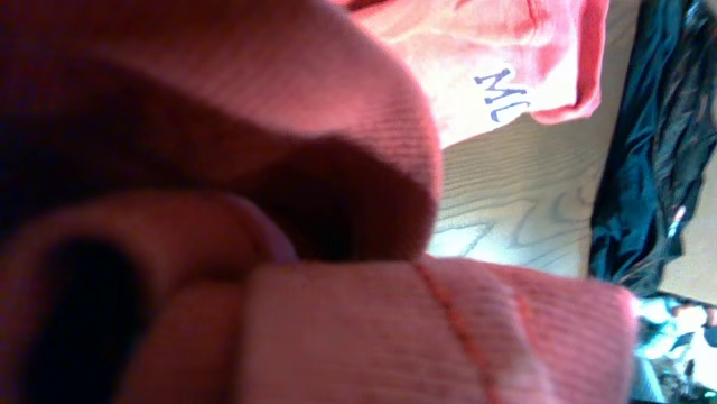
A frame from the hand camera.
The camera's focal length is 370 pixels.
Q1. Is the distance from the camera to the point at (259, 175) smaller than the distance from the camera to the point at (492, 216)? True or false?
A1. true

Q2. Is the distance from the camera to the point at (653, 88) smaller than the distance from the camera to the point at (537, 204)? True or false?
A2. false

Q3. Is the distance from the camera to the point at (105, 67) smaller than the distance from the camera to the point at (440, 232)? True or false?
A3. true

